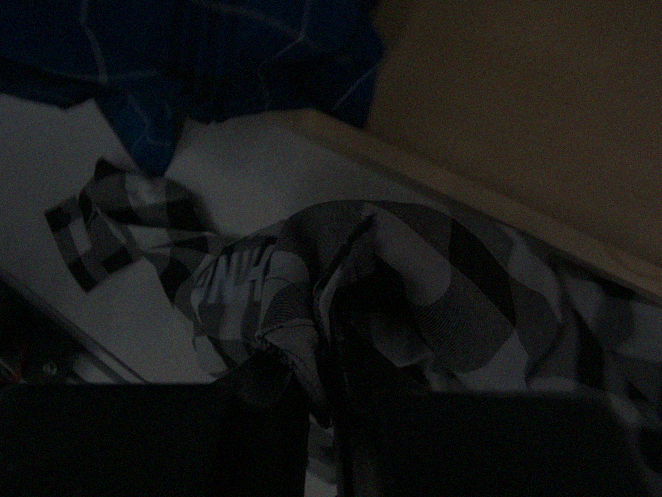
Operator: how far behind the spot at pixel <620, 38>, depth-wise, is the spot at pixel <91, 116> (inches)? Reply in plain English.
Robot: The spot at pixel <91, 116> is 5.8 inches farther back.
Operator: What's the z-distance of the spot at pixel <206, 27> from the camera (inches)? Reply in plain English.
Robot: It's roughly 8.6 inches from the lens.
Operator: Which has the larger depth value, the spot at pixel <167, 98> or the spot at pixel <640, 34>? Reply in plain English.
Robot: The spot at pixel <640, 34> is more distant.
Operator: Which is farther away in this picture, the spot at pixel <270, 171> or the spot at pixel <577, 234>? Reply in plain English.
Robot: Farther: the spot at pixel <270, 171>
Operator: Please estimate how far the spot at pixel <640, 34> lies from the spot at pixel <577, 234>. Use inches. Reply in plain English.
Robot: About 6.7 inches.
